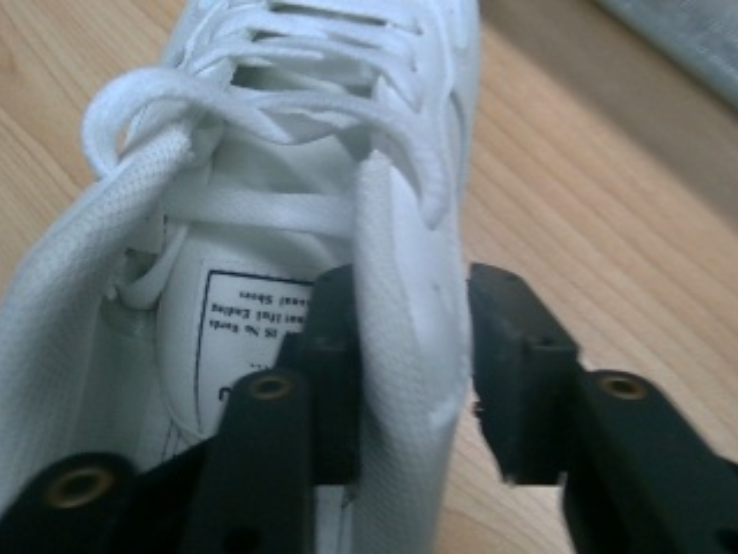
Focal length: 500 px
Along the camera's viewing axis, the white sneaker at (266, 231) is 0.11m out.
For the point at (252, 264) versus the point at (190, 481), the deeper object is the point at (252, 264).
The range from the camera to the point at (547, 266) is 0.18m.
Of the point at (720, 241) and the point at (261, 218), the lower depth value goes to the point at (261, 218).
